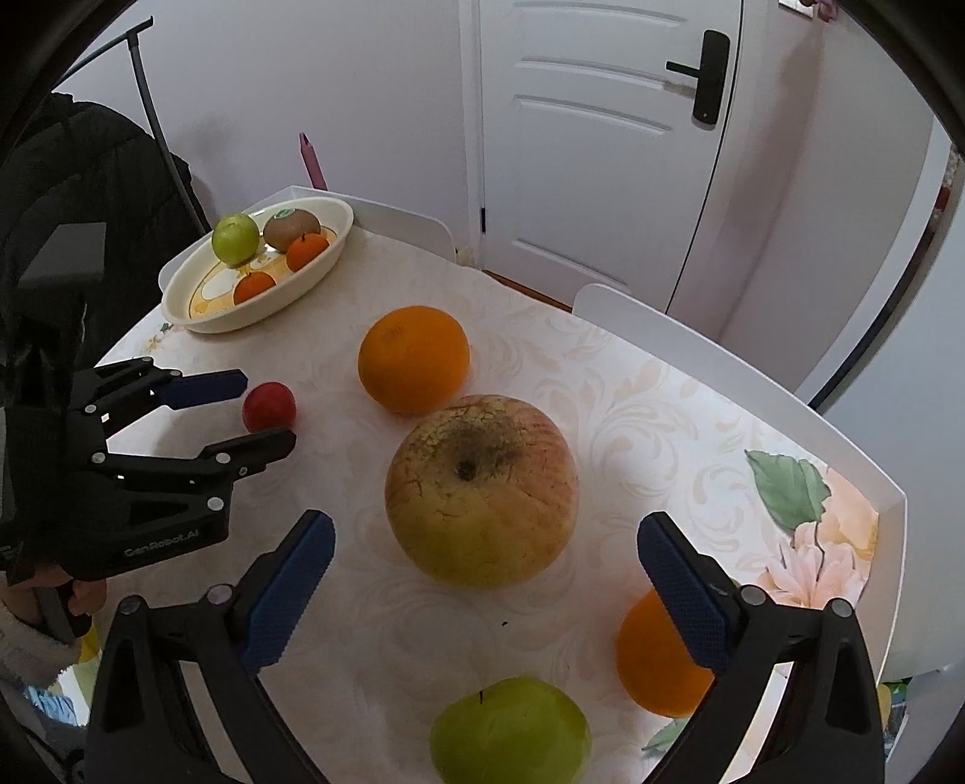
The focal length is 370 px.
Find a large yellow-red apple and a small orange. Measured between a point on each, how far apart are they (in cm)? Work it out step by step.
Large yellow-red apple: pixel (481, 490), depth ~ 10.9 cm
Small orange: pixel (655, 661), depth ~ 9.4 cm
Offset in the image plane ~ 8.4 cm
Depth offset = 10.9 - 9.4 = 1.5 cm
Distance = sqrt(offset in the image plane**2 + depth offset**2) = sqrt(8.4**2 + 1.5**2) = 8.5 cm
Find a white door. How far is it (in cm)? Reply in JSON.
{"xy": [604, 151], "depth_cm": 81.3}
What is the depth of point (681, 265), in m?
0.922
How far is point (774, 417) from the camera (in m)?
0.170
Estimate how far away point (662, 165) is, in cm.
73.8
